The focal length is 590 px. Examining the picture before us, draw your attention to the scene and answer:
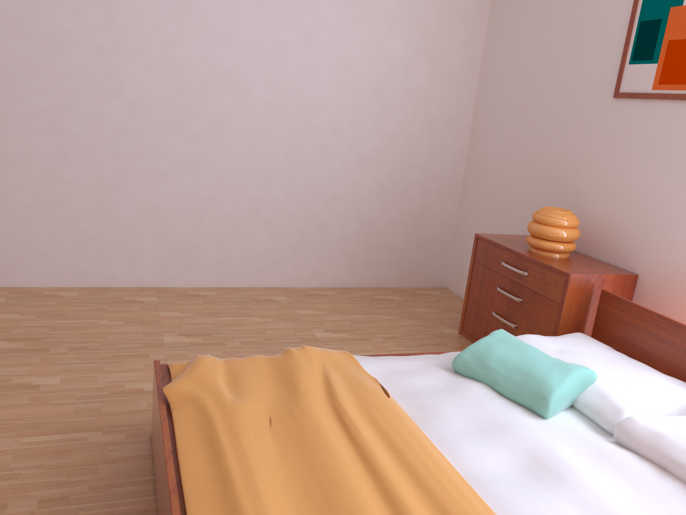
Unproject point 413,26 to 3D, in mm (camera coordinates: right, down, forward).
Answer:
(466, -1521, 3916)

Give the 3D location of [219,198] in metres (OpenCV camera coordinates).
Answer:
(-0.79, -0.37, 3.79)

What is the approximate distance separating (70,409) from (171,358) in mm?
592

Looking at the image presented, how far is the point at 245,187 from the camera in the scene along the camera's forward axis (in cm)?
382

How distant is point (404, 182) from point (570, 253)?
137 cm

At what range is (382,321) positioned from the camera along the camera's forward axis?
3.65 metres

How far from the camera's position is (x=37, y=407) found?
2.28 m

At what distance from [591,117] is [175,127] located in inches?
93.3

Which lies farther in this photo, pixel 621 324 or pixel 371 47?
pixel 371 47

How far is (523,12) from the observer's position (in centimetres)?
372

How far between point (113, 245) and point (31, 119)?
0.84 meters

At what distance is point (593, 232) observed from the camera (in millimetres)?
3139

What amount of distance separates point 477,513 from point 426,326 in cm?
227

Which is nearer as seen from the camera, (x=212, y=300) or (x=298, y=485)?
(x=298, y=485)

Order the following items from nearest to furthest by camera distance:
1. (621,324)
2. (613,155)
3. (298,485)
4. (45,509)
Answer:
1. (298,485)
2. (45,509)
3. (621,324)
4. (613,155)

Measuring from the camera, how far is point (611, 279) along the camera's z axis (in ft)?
9.23

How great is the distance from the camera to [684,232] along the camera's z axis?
2.64 m

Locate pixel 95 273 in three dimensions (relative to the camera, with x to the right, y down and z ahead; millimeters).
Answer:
(-1521, 97, 3652)

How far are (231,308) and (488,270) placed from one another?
152 cm

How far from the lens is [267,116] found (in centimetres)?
375

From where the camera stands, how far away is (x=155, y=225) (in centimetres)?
370

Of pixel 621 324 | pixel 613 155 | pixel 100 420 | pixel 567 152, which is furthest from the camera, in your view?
pixel 567 152

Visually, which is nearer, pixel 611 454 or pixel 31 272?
pixel 611 454
